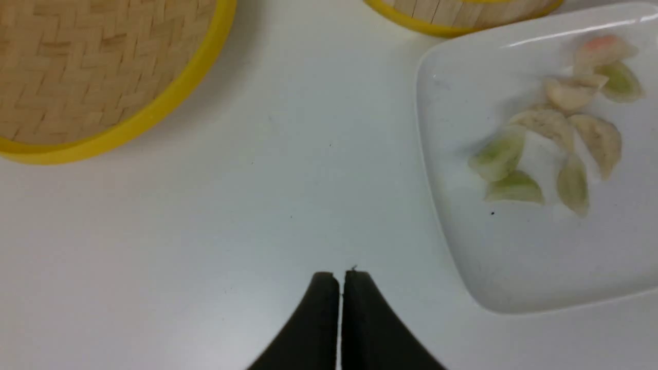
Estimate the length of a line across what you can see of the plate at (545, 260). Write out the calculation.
Real size: about 23.3 cm
Edge pixels: (531, 21), (573, 305)
Size in the image = sqrt((573 - 531)^2 + (305 - 21)^2) = 287 px
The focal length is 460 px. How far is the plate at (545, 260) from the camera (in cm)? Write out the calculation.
Depth = focal length * real size / size in the image = 460 * 23.3 / 287 = 37.3 cm
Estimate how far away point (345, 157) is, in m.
0.403
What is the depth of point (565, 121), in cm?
37.9
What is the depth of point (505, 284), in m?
0.371
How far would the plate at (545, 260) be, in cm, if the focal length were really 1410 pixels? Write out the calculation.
Depth = focal length * real size / size in the image = 1410 * 23.3 / 287 = 114.5 cm
